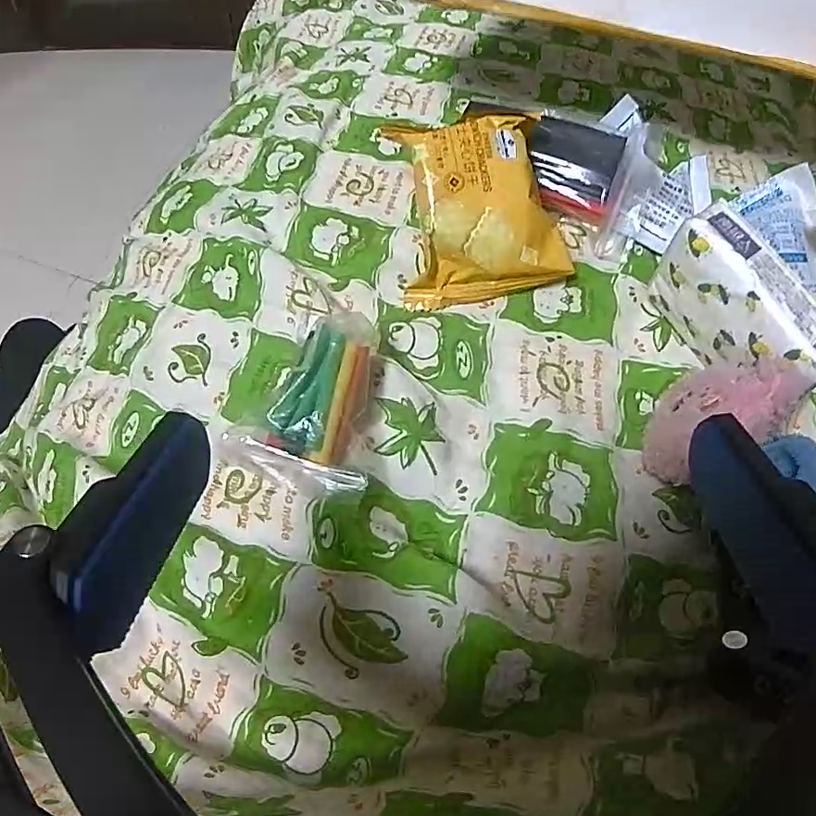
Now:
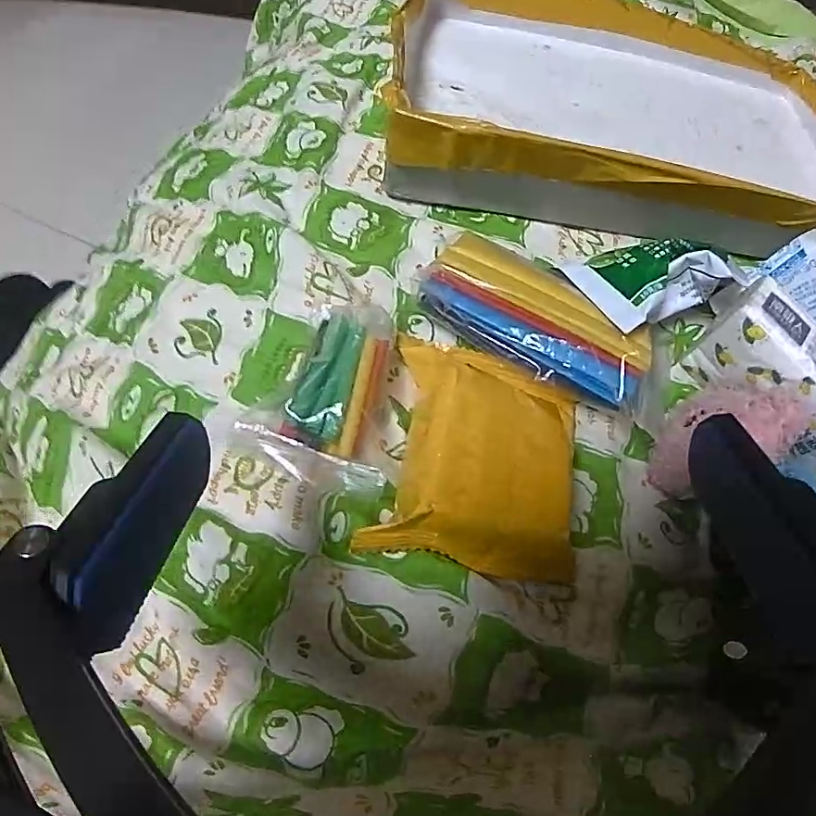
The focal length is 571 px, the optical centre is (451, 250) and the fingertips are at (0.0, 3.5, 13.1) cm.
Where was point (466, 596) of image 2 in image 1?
[454, 595]
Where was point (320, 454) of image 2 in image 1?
[303, 462]
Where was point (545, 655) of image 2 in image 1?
[538, 652]
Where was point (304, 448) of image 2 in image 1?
[289, 457]
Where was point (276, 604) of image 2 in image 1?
[270, 613]
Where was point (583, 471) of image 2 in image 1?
[574, 464]
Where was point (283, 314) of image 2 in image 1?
[268, 332]
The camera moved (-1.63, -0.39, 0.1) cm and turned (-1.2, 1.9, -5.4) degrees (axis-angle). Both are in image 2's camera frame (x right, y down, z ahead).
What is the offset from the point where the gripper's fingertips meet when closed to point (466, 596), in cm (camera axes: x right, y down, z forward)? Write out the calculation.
Match in image 1: (454, 595)
Lens distortion: too large to triangulate
Depth ≈ 13.7 cm
Right of the camera ≈ 0.4 cm
Down from the camera ≈ 9.6 cm
Offset = (right, down, depth) - fingertips = (0.4, 9.6, 13.7) - (0.0, 3.5, 13.1) = (0.4, 6.1, 0.6) cm
Between the fingers? no
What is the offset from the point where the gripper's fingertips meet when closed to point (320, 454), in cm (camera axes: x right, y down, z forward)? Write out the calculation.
Match in image 1: (303, 462)
Lens distortion: noticeable, but triangulation still works here
With the camera's turn undone = (303, 462) rotated by (1.2, -1.9, 5.4) degrees = (265, 435)
Shift in x = 265 - 320 = -55 px
Pixels from centre = 265 - 451 = -186 px
Depth = (focal length * move right - pixels from centre * move ahead) / shift = (571 * (-1.63) - (-186) * 0.1) / (-55) = (-930.73 - (-18.6)) / (-55) = -912.13 / (-55) = 16.6 cm
Right of the camera ≈ -4.1 cm
Down from the camera ≈ 6.3 cm
Offset = (right, down, depth) - fingertips = (-4.1, 6.3, 16.6) - (0.0, 3.5, 13.1) = (-4.1, 2.8, 3.5) cm
Between the fingers? no
